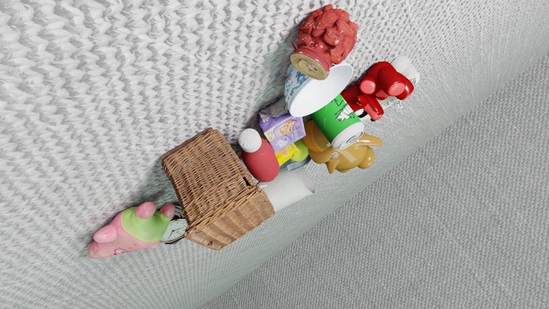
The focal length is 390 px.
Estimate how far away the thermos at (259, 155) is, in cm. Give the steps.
Opposite edges: (245, 129), (270, 181)
Actual span across the view ≈ 12.9 cm
Span in pixels = sqrt((270 - 245)^2 + (181 - 129)^2) = 58 px
Distance = focal length * actual span / span in pixels = 390 * 12.9 / 58 = 86.7 cm
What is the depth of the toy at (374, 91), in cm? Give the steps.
Opposite edges: (352, 109), (411, 64)
Actual span across the view ≈ 19.1 cm
Span in pixels = sqrt((411 - 352)^2 + (109 - 64)^2) = 74 px
Distance = focal length * actual span / span in pixels = 390 * 19.1 / 74 = 100.7 cm
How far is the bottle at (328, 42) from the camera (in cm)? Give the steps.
Opposite edges: (346, 11), (300, 72)
Actual span across the view ≈ 12.7 cm
Span in pixels = sqrt((346 - 300)^2 + (72 - 11)^2) = 76 px
Distance = focal length * actual span / span in pixels = 390 * 12.7 / 76 = 65.2 cm
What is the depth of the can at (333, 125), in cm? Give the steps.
Opposite edges: (326, 105), (353, 143)
Actual span across the view ≈ 11.1 cm
Span in pixels = sqrt((353 - 326)^2 + (143 - 105)^2) = 47 px
Distance = focal length * actual span / span in pixels = 390 * 11.1 / 47 = 92.1 cm
